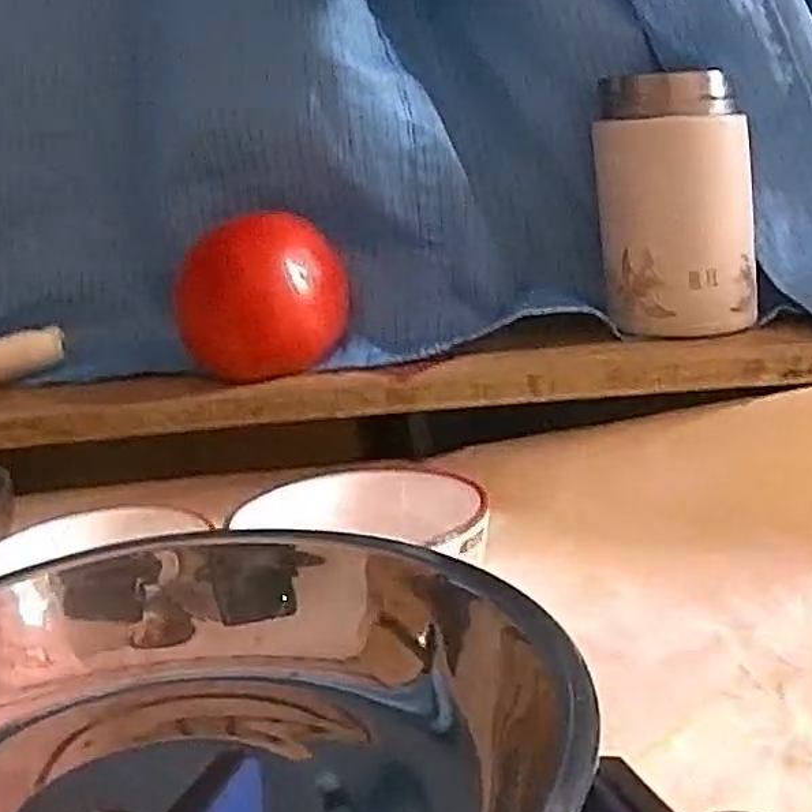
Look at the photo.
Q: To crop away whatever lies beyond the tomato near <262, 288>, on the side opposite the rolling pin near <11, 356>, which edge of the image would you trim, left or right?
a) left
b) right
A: b)
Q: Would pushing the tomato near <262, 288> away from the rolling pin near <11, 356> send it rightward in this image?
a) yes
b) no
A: a)
